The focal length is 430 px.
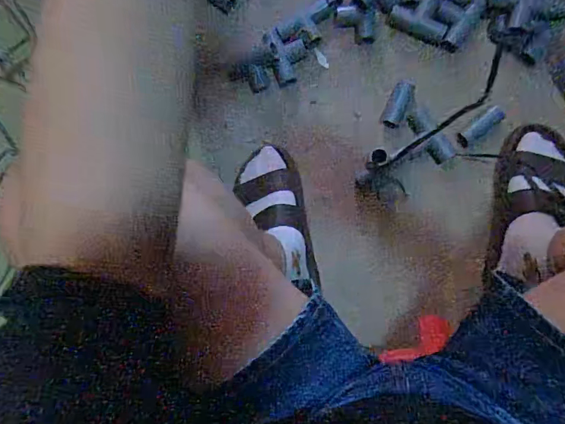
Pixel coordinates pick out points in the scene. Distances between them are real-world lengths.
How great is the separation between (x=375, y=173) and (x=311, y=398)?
420mm

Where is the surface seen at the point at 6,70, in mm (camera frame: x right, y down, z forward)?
(-248, -127, 394)

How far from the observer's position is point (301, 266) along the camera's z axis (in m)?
0.613

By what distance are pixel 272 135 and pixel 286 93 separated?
7.4cm

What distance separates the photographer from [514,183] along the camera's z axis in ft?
1.948

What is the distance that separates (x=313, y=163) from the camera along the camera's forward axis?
688mm

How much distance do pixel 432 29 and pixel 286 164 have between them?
303 mm

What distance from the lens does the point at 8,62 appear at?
39.4 centimetres

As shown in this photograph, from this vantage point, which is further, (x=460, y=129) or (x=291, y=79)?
(x=291, y=79)

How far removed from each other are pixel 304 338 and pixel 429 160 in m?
0.399

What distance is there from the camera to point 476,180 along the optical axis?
2.074 feet

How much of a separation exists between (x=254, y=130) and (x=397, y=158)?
0.233m

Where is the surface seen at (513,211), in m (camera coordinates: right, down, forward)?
(0.328, -0.001, 0.602)

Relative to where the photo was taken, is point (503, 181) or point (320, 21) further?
point (320, 21)

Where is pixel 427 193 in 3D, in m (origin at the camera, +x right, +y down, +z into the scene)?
(0.224, -0.029, 0.661)

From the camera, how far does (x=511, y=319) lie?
352 mm

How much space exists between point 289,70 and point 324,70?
0.058 metres

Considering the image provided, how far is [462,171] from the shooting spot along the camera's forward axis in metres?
0.638

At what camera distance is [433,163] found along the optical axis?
0.651 metres

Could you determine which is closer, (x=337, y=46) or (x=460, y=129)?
(x=460, y=129)

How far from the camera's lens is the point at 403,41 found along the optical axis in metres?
0.671
